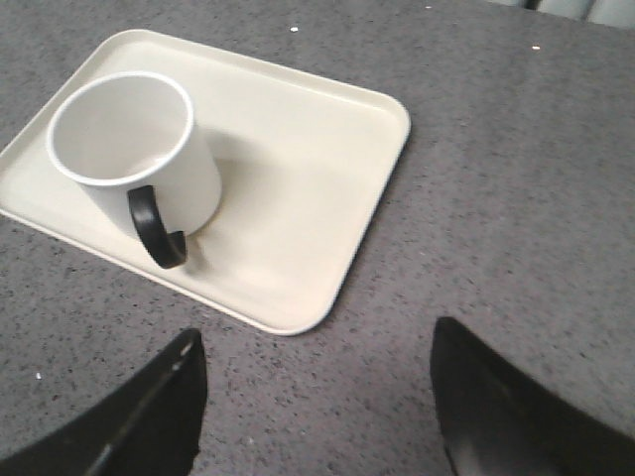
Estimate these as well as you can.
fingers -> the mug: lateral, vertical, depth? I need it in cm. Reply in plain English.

My fingers reach the mug once I move 15.0 centimetres left, 0.2 centimetres up and 27.5 centimetres forward.

